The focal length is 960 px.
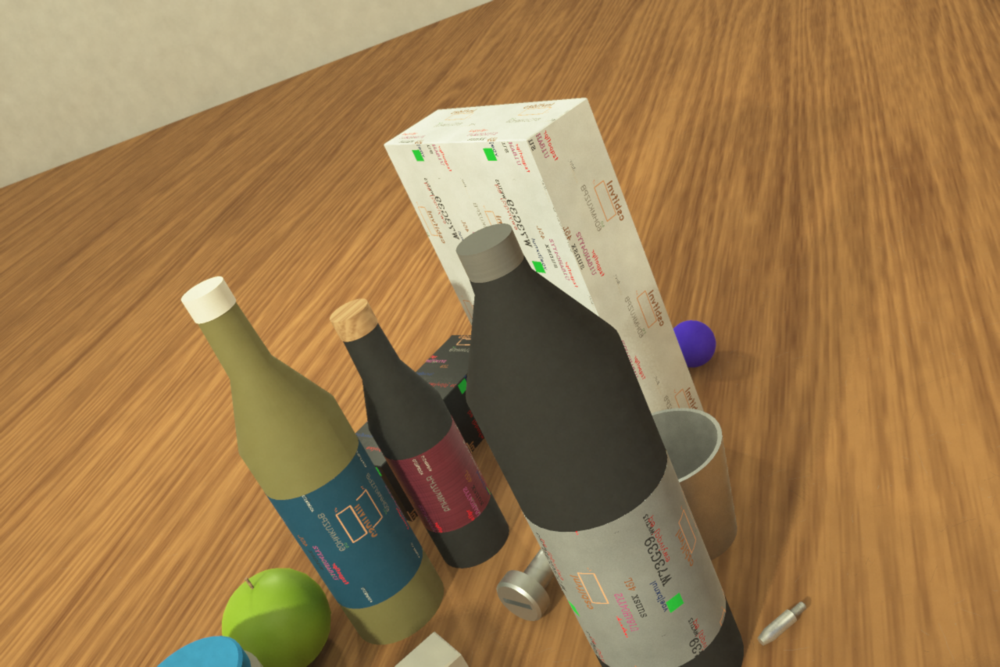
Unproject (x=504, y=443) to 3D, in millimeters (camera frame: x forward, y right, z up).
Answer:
(488, 2, -56)

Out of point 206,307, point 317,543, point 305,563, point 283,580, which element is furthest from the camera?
point 305,563

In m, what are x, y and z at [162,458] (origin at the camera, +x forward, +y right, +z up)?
(1.162, -0.411, -0.152)

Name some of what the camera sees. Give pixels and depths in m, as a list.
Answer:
- bottle (589,467): 0.483 m

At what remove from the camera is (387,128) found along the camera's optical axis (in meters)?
2.17

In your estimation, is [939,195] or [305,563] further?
[939,195]

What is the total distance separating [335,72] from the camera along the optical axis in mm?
3149

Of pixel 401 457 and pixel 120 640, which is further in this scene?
pixel 120 640

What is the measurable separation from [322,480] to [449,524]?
5.02 inches

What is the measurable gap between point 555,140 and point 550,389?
0.726 feet

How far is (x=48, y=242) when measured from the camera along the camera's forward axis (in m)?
2.64

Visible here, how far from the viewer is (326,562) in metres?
0.69

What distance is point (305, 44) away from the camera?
3370mm

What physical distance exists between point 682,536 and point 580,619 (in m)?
0.09

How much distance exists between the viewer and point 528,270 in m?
0.47

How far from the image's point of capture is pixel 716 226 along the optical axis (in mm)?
1095

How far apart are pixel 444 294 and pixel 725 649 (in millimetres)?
744

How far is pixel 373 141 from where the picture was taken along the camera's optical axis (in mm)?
2111
